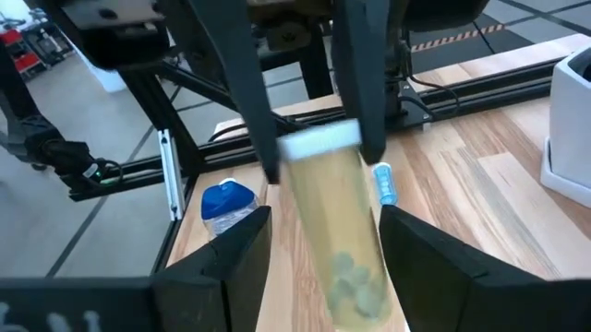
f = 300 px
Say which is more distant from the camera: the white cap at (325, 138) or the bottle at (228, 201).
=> bottle
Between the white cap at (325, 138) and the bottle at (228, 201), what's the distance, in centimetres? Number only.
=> 29
